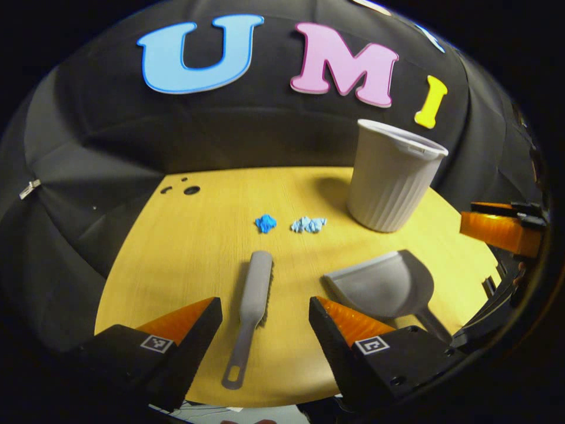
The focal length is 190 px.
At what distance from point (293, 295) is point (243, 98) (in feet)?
1.777

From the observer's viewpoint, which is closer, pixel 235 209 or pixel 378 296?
pixel 378 296

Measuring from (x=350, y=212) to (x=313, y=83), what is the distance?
419 mm

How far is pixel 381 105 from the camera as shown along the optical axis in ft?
1.544

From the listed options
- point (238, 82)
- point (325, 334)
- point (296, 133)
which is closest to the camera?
point (325, 334)

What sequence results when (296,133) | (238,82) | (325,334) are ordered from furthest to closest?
1. (296,133)
2. (238,82)
3. (325,334)

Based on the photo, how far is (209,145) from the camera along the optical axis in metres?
0.532

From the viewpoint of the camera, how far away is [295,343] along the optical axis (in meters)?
0.221

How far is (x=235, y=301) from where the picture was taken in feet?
0.907

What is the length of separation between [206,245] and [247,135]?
38.7cm

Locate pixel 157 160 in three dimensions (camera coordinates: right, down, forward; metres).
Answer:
(-0.416, -0.202, 0.511)

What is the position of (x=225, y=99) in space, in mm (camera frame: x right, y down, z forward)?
(-145, -345, 407)

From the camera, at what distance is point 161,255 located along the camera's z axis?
33.7 centimetres

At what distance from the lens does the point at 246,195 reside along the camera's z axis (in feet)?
1.729

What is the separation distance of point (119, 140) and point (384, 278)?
2.664 feet

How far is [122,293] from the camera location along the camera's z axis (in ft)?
0.793

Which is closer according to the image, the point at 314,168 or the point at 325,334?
the point at 325,334

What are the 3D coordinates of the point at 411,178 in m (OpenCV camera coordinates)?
(0.254, -0.074, 0.301)

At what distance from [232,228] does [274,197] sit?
0.165m

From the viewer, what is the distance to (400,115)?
48.5 centimetres

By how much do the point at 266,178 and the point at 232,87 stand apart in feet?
1.139

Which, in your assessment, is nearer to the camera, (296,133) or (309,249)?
(309,249)

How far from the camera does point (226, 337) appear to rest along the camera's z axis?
21.9 centimetres
